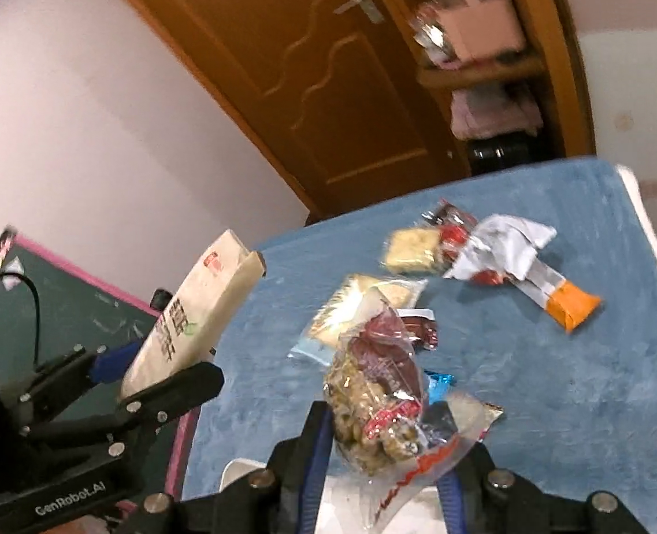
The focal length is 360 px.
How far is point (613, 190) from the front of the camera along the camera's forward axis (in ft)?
1.131

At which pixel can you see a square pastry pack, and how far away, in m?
[413,247], 0.445 m

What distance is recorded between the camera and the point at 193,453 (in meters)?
0.494

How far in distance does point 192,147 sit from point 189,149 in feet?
0.066

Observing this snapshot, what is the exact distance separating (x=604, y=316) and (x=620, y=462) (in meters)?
0.149

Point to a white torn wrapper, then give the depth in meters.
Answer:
(500, 244), 0.318 meters

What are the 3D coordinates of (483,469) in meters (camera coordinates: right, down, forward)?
(0.037, 0.049, 0.070)

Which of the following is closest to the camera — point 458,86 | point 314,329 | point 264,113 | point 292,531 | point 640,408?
point 292,531

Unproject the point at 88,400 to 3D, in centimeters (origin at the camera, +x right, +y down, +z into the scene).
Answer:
(-59.5, 28.6, 66.6)

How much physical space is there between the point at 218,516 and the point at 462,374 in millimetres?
324

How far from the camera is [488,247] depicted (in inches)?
13.26

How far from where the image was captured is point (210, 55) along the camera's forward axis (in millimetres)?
1295

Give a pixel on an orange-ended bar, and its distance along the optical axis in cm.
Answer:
(569, 302), 28.8 cm

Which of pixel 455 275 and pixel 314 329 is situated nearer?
pixel 455 275

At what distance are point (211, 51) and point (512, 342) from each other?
5.175 ft

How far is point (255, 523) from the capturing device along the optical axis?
0.192ft

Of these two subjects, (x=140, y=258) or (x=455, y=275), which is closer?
(x=455, y=275)

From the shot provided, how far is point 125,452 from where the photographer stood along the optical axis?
96 mm

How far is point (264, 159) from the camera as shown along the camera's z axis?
1.698 metres

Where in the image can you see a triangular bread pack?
(361,302)

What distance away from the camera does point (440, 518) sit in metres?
0.251
